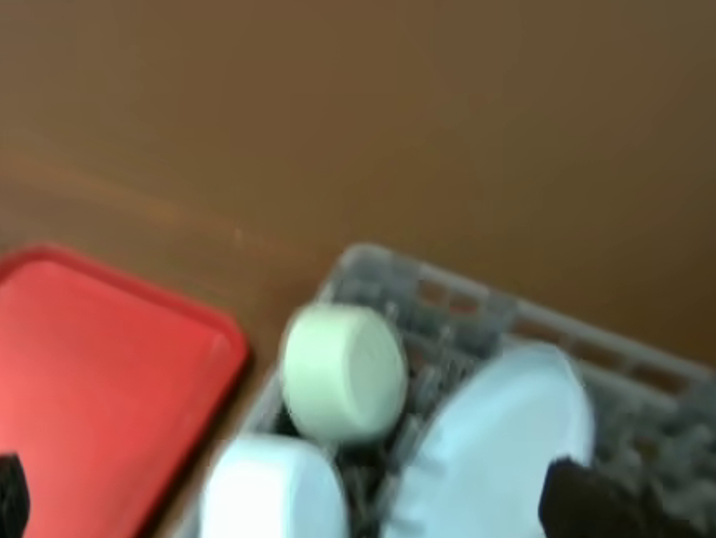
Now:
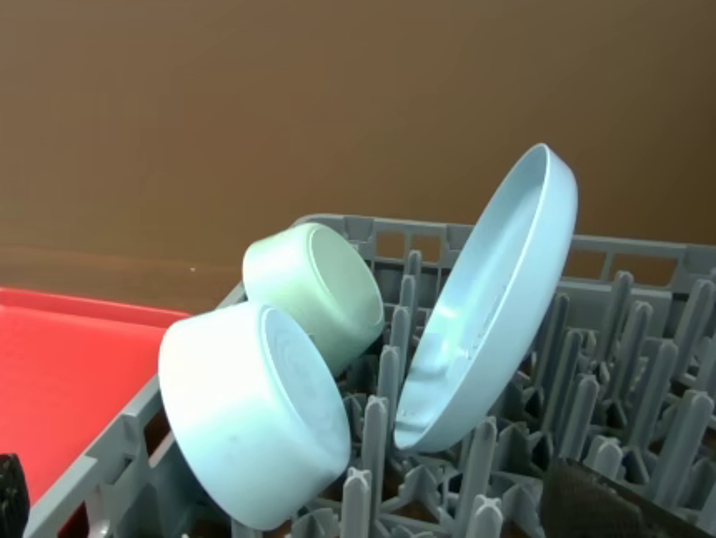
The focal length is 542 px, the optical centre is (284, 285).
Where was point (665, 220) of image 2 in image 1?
[709, 306]
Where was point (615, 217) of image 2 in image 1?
[660, 291]
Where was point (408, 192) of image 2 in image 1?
[463, 219]
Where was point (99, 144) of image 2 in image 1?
[156, 96]
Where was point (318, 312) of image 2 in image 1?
[342, 417]
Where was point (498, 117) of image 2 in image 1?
[576, 177]
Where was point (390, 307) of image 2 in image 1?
[415, 340]
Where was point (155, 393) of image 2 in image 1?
[195, 518]
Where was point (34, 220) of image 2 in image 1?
[85, 149]
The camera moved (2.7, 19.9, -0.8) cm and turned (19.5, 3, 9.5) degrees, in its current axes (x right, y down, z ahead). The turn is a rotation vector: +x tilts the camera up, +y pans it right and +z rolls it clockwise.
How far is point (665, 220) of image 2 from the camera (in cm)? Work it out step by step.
Same point in image 1: (709, 306)
Lens distortion: small
With the camera's turn undone = (709, 306) rotated by (-19.5, -3, -9.5) degrees = (698, 423)
Parallax in y = 423 − 220 = 203 px
Pixels from centre = 423 − 285 = 138 px
Depth = (focal length × move down − pixels from centre × move ahead) ÷ parallax = (542 × 19.9 − 138 × (-0.8)) ÷ 203 = (10785.8 − (-110.4)) ÷ 203 = 10896.2 ÷ 203 = 53.7 cm
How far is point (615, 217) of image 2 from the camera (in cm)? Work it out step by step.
Same point in image 1: (660, 291)
Lens distortion: small
With the camera's turn undone = (660, 291) rotated by (-19.5, -3, -9.5) degrees = (646, 416)
Parallax in y = 416 − 217 = 199 px
Pixels from centre = 416 − 285 = 131 px
Depth = (focal length × move down − pixels from centre × move ahead) ÷ parallax = (542 × 19.9 − 131 × (-0.8)) ÷ 199 = (10785.8 − (-104.8)) ÷ 199 = 10890.6 ÷ 199 = 54.7 cm
